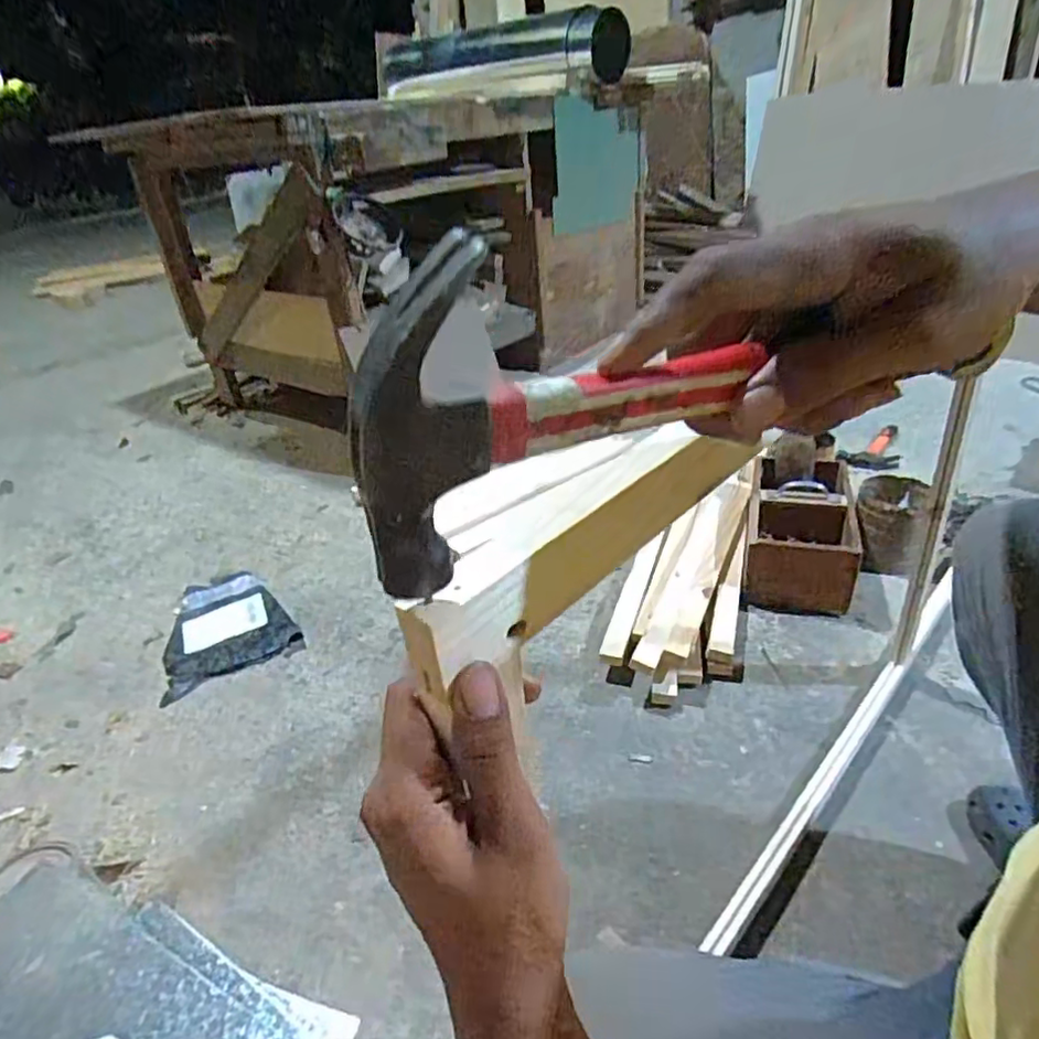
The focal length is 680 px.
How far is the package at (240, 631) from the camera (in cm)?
127.6
